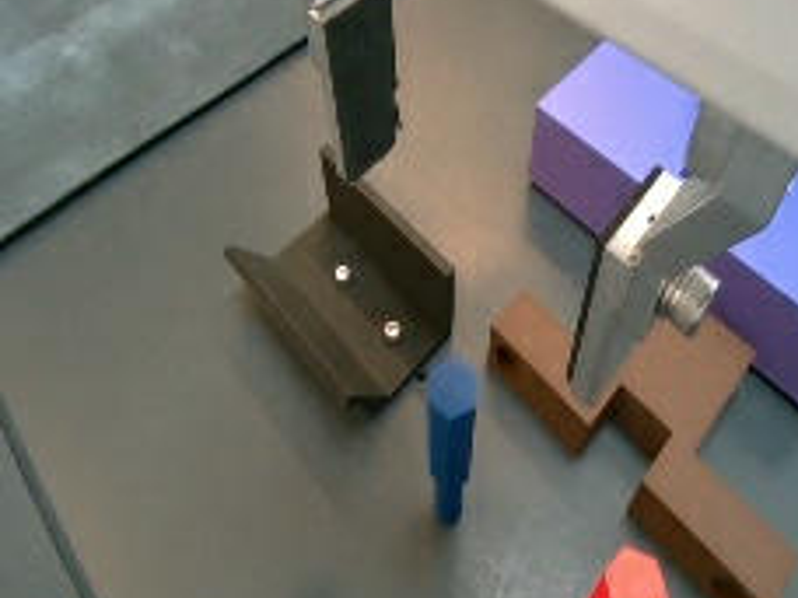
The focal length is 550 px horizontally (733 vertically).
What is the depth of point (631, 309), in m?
0.113
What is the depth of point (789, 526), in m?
0.303
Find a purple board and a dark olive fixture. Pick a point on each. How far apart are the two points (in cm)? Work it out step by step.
Purple board: at (614, 145), depth ~ 35.6 cm
Dark olive fixture: at (355, 299), depth ~ 36.4 cm
Difference across the image ~ 18.6 cm
Depth difference = 36.4 - 35.6 = 0.8 cm
Straight-line distance = sqrt(difference across the image**2 + depth difference**2) = sqrt(18.6**2 + 0.8**2) = 18.6 cm
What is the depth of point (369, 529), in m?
0.302
